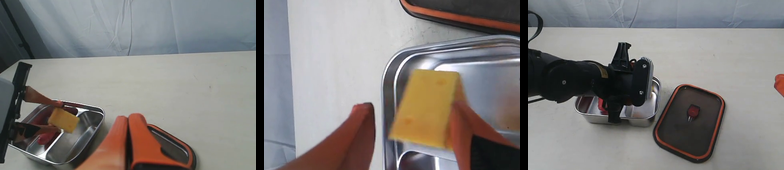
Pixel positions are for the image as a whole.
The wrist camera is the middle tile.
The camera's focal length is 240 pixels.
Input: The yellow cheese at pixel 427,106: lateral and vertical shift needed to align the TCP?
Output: Right: 0.8 cm, up: 0.1 cm.
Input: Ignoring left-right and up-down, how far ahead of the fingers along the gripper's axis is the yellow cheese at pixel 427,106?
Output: 1.2 cm.
